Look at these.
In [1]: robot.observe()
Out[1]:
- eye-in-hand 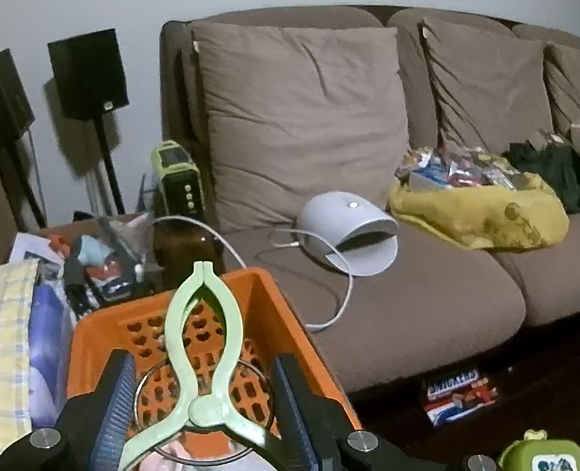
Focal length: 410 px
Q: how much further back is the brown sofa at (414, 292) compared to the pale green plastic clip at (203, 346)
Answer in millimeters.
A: 219
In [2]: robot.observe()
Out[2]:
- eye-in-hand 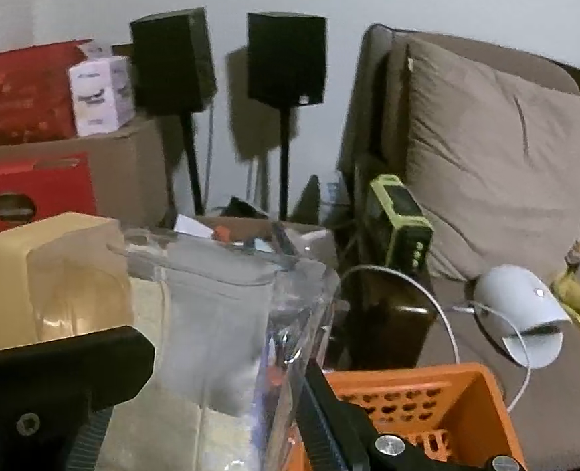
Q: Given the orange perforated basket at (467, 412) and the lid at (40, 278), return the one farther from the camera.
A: orange perforated basket
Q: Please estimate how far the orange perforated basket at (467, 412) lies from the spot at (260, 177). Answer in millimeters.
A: 937
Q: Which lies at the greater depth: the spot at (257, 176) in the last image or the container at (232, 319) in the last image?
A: spot at (257, 176) in the last image
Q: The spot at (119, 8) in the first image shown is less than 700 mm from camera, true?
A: No.
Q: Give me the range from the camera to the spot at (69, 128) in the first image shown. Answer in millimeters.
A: 1081
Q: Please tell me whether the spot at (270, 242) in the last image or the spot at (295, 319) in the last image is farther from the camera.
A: spot at (270, 242) in the last image
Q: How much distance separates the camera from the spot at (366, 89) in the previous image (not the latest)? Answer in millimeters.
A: 1000
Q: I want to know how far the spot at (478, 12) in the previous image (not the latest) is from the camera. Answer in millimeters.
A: 1310
